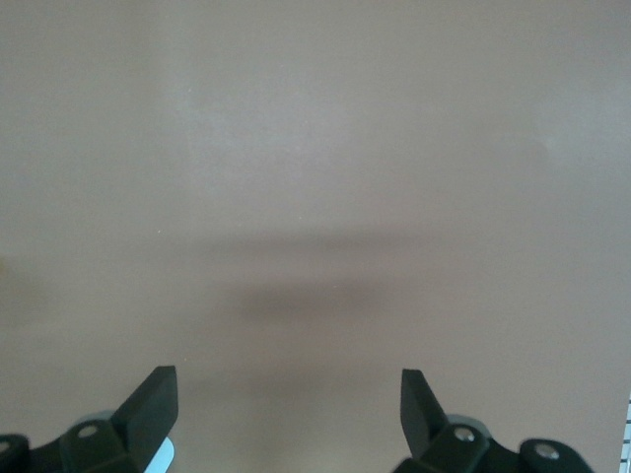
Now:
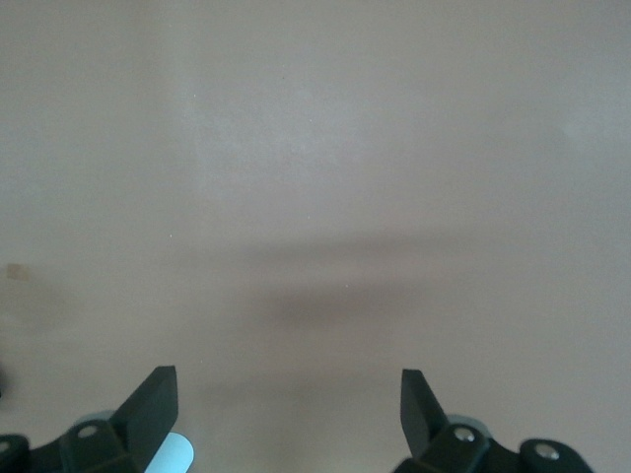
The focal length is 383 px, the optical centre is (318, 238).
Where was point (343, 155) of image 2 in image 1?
[336, 157]
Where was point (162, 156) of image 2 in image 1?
[153, 149]
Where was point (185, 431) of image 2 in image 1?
hidden
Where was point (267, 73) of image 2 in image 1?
[264, 72]
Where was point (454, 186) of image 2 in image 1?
[441, 193]
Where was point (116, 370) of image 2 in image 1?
[97, 366]
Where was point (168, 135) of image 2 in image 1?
[160, 129]
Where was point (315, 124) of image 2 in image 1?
[310, 126]
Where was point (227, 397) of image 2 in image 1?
[211, 395]
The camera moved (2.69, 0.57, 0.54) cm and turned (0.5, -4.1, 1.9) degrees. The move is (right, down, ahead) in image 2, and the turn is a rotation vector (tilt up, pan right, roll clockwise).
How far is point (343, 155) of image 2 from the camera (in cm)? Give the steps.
Match in image 1: (336, 157)
Lens distortion: small
Without the rotation = (336, 157) rotated by (-0.5, 4.1, -1.9) degrees = (361, 159)
Shift in x = 361 − 343 = 18 px
Pixels from centre = 361 − 318 = 43 px
Depth = (focal length × move right − pixels from centre × move ahead) ÷ shift = (383 × 2.69 − 43 × 0.54) ÷ 18 = (1030.27 − 23.22) ÷ 18 = 1007.05 ÷ 18 = 55.9 cm
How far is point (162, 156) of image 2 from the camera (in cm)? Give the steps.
Match in image 1: (153, 149)
Lens distortion: small
Without the rotation = (153, 149) rotated by (-0.5, 4.1, -1.9) degrees = (182, 160)
Shift in x = 182 − 162 = 20 px
Pixels from centre = 182 − 318 = -136 px
Depth = (focal length × move right − pixels from centre × move ahead) ÷ shift = (383 × 2.69 − (-136) × 0.54) ÷ 20 = (1030.27 − (-73.44)) ÷ 20 = 1103.71 ÷ 20 = 55.2 cm
